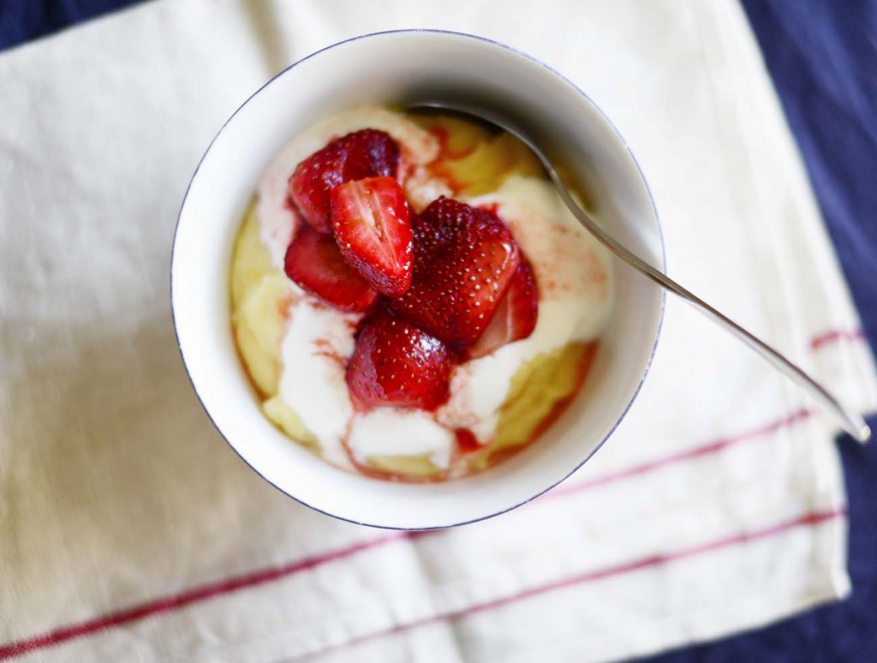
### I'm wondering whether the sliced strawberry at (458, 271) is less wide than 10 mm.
Nope

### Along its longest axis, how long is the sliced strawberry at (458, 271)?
38 mm

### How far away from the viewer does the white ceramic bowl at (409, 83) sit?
374 mm

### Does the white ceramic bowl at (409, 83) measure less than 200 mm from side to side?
Yep

